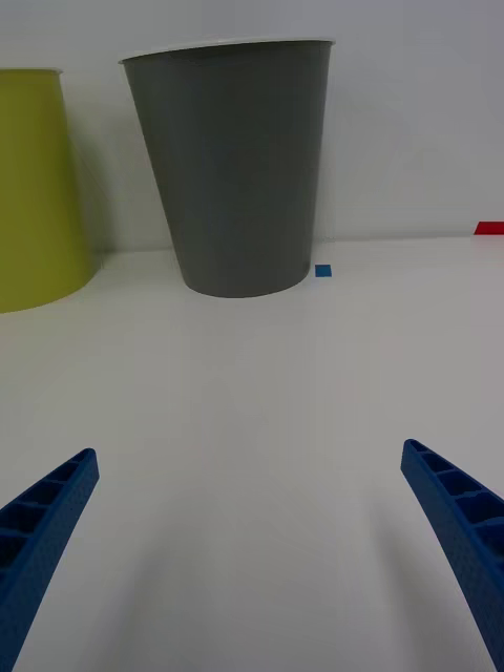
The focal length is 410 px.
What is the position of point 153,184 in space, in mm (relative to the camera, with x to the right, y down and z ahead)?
(-129, -204, 547)

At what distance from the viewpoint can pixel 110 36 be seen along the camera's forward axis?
458 mm

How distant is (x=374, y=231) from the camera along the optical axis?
57.4cm

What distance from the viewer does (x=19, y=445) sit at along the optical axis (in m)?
0.278

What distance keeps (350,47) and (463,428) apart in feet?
1.408

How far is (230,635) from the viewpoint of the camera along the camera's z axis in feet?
0.567

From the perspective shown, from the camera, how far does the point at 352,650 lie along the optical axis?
0.543 feet

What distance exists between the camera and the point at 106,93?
0.490m

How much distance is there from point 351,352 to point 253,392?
9.4 cm

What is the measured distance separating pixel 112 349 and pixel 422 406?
0.865 feet

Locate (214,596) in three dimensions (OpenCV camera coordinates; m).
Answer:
(-0.016, 0.119, 0.186)

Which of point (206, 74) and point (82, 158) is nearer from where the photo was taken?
point (206, 74)

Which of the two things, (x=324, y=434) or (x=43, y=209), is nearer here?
(x=324, y=434)

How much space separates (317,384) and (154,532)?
0.509 ft

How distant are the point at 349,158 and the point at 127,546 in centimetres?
49.5

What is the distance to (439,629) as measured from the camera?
17.0 centimetres

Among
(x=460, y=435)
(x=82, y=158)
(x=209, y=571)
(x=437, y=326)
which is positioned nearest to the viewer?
(x=209, y=571)

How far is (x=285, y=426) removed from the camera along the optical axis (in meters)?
0.277

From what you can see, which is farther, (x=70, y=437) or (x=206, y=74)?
(x=206, y=74)

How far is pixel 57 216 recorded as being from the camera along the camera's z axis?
0.440 meters

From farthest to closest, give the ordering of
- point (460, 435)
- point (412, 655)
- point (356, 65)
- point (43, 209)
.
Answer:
point (356, 65) → point (43, 209) → point (460, 435) → point (412, 655)

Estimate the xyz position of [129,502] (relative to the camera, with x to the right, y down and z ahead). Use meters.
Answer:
(-0.069, 0.094, 0.234)

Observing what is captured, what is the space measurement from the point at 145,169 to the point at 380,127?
0.989 feet
